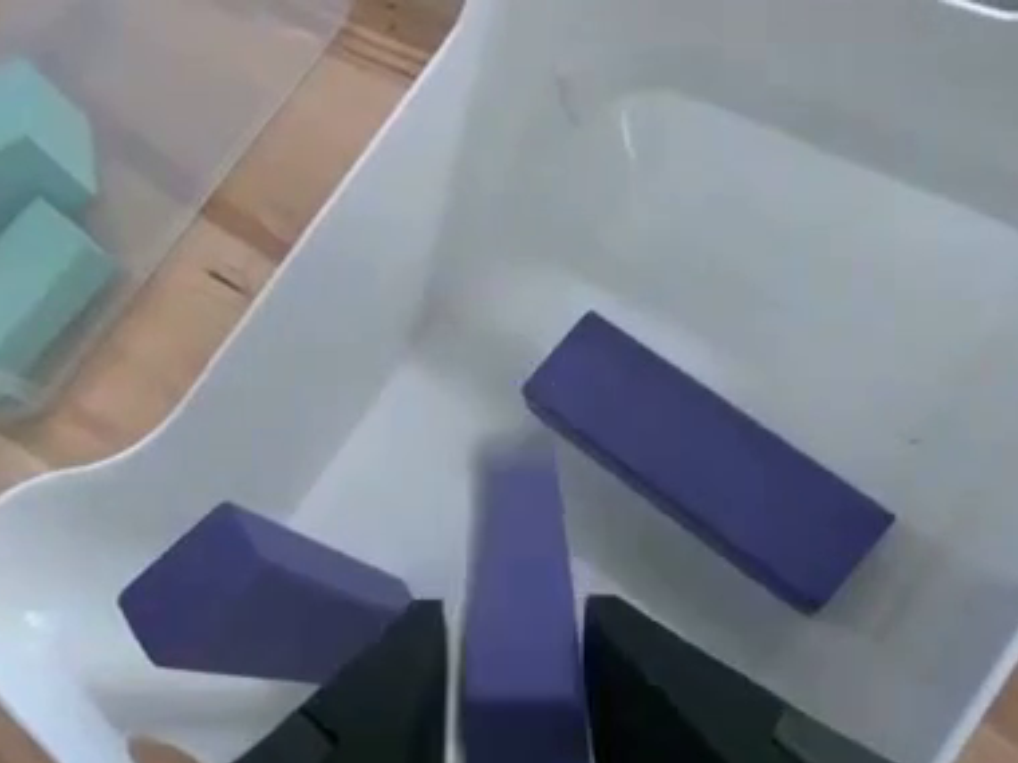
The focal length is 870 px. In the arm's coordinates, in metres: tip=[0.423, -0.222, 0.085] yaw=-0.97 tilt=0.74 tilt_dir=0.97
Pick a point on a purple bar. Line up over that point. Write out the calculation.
Purple bar: pixel (521, 657)
Going straight down, the gripper lands at: (524, 633)
Gap right in the picture ≈ 0.001 m
Gap up in the picture ≈ -0.003 m
Picture right, in the arm's axes = (cos(yaw), sin(yaw)) = (cos(-0.97), sin(-0.97)) = (0.565, -0.825)
Picture up, in the arm's axes = (-sin(yaw), cos(yaw)) = (0.825, 0.565)
Move = gap right · picture right + gap up · picture up = 0.001 · (0.565, -0.825) + (-0.003) · (0.825, 0.565) = (-0.002, -0.003) m
Target = tip + move = (0.423, -0.222) + (-0.002, -0.003) = (0.421, -0.225) m
Distance to move = √((-0.002)² + (-0.003)²) = 0.004 m
Lined up before the move (within 0.02 m)? 0.004 < 0.02, so yes
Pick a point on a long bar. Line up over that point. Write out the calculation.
Long bar: pixel (708, 496)
Going straight down, the gripper lands at: (524, 633)
Gap right in the picture ≈ 0.023 m
Gap up in the picture ≈ 0.037 m
Picture right, in the arm's axes = (cos(yaw), sin(yaw)) = (cos(-0.97), sin(-0.97)) = (0.565, -0.825)
Picture up, in the arm's axes = (-sin(yaw), cos(yaw)) = (0.825, 0.565)
Move = gap right · picture right + gap up · picture up = 0.023 · (0.565, -0.825) + 0.037 · (0.825, 0.565) = (0.044, 0.002) m
Target = tip + move = (0.423, -0.222) + (0.044, 0.002) = (0.467, -0.220) m
Distance to move = √(0.044² + 0.002²) = 0.044 m
Lined up before the move (within 0.02 m)? 0.044 ≥ 0.02, so no
